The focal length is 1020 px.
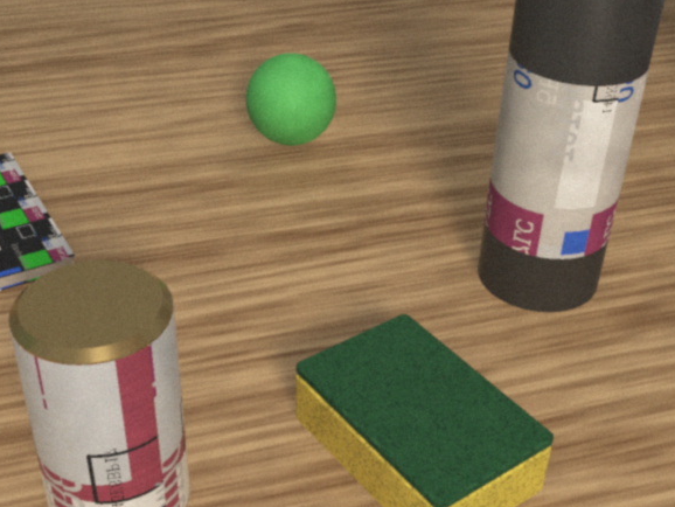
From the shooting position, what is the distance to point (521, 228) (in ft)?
1.934

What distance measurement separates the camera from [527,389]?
56.1 centimetres

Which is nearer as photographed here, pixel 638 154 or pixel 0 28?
pixel 638 154

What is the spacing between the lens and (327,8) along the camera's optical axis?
980 mm

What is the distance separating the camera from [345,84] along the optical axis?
0.853 m

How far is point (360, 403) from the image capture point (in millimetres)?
493

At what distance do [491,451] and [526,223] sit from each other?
0.536 feet

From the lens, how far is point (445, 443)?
0.473 meters

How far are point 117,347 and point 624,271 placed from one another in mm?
371

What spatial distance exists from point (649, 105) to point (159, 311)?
1.823ft

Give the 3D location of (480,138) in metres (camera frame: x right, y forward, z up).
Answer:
(0.110, 0.787, 0.088)

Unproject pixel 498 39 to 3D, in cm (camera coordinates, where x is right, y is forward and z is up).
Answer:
(14.6, 93.6, 19.5)

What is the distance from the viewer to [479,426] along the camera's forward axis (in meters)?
0.483

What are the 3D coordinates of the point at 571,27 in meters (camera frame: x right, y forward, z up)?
(0.117, 0.514, 0.113)

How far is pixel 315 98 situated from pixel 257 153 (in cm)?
6.3

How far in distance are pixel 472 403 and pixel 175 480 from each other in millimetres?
146

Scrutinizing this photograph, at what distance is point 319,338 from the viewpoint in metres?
0.591

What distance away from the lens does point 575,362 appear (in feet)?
1.904

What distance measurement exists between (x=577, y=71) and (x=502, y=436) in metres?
0.190
